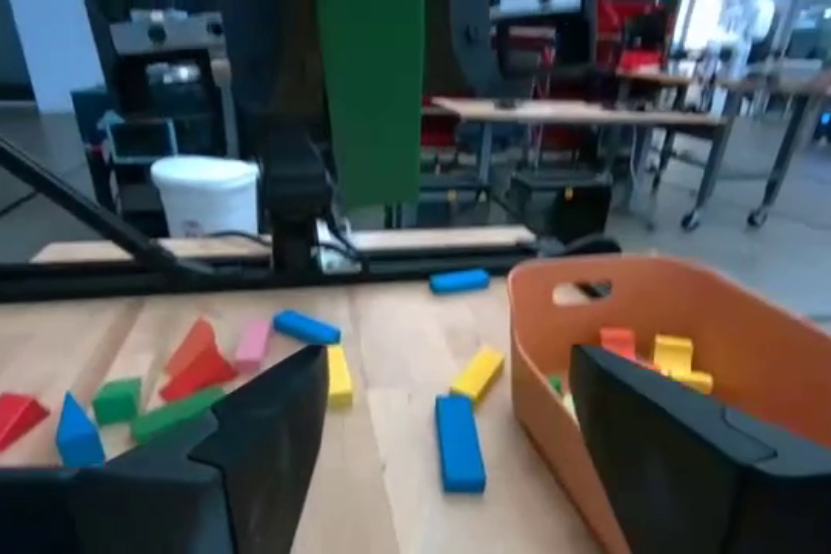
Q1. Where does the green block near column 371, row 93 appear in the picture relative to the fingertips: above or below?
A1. above

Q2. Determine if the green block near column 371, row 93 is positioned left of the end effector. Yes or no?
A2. yes

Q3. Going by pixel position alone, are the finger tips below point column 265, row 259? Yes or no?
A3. yes

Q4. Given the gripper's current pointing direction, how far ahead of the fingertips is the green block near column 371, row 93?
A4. approximately 41 mm

